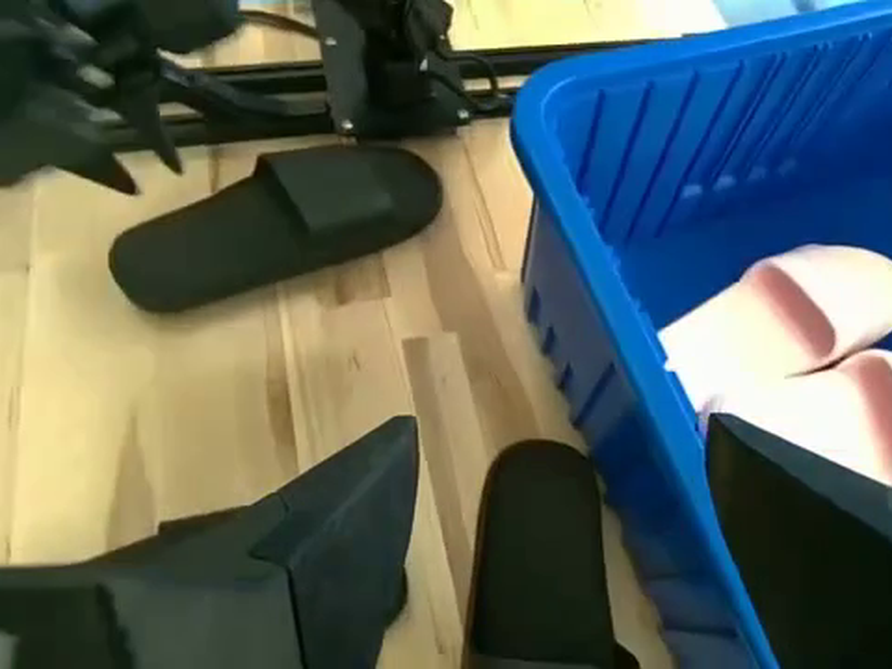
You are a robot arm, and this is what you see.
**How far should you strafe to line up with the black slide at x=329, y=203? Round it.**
Left 15 centimetres.

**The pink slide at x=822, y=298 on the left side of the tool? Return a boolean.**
False

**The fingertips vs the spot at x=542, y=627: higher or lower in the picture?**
Higher.

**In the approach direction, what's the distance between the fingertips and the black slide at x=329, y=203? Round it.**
38 centimetres.

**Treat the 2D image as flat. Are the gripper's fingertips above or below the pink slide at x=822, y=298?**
Below.

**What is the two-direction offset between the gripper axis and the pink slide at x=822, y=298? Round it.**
Right 22 centimetres, down 8 centimetres.

